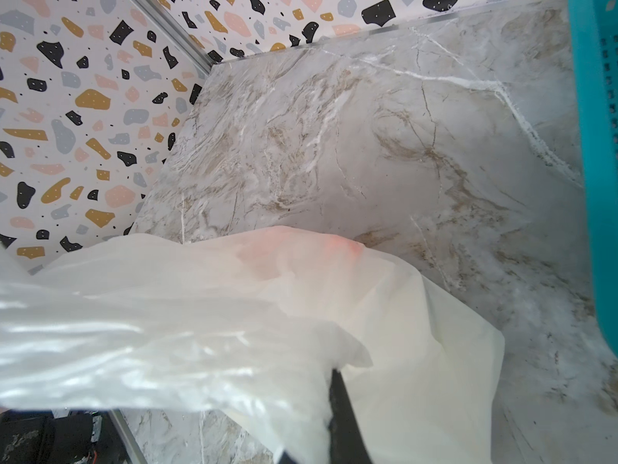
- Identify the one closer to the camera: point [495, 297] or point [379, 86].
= point [495, 297]
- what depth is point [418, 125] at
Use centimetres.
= 32.4
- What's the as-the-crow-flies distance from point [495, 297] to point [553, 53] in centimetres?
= 25.7
